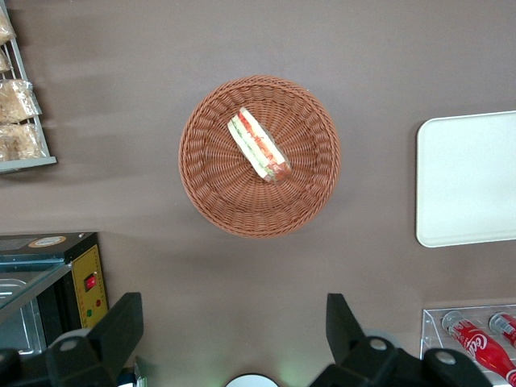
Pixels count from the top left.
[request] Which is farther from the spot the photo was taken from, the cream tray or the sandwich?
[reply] cream tray
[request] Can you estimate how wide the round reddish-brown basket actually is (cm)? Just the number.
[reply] 29.0
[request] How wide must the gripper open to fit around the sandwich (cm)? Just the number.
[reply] 5.3
